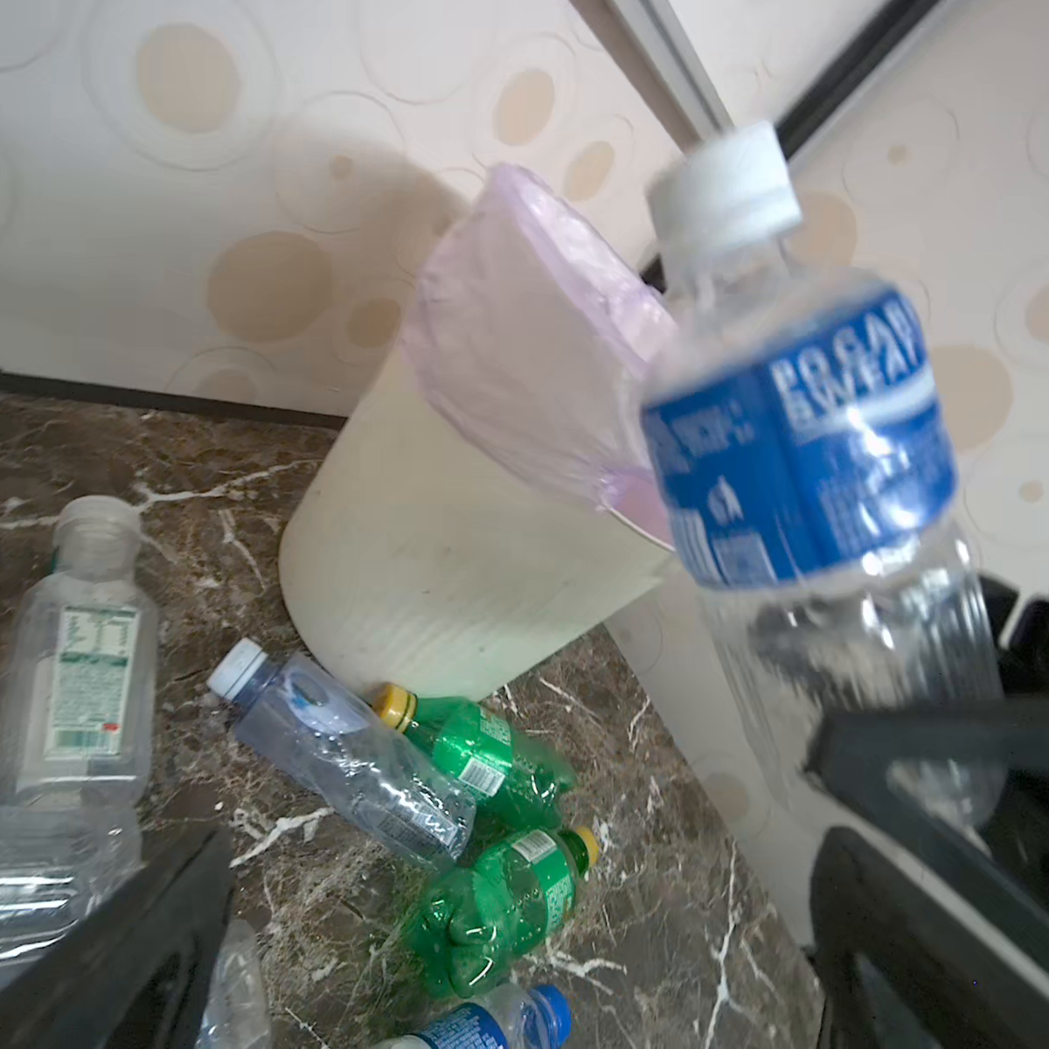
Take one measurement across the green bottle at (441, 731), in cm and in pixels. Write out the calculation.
Actual size ≈ 15.3 cm
Edge pixels: (380, 693), (555, 803)
Apparent size = √((555 - 380)² + (803 - 693)²) = 207 px
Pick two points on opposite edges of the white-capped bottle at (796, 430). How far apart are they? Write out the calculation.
Actual size ≈ 12.3 cm
Edge pixels: (718, 139), (872, 707)
Apparent size = √((872 - 718)² + (707 - 139)²) = 589 px
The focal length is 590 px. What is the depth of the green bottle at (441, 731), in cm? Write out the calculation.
Depth = focal length · actual size / apparent size = 590 · 15.3 / 207 = 43.6 cm
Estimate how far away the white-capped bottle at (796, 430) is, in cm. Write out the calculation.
Depth = focal length · actual size / apparent size = 590 · 12.3 / 589 = 12.3 cm
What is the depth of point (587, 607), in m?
0.373
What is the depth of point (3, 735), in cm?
24.1
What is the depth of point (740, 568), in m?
0.134
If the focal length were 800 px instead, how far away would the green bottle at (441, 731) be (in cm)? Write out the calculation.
Depth = focal length · actual size / apparent size = 800 · 15.3 / 207 = 59.1 cm
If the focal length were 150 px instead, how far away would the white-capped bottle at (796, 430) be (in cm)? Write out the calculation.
Depth = focal length · actual size / apparent size = 150 · 12.3 / 589 = 3.1 cm
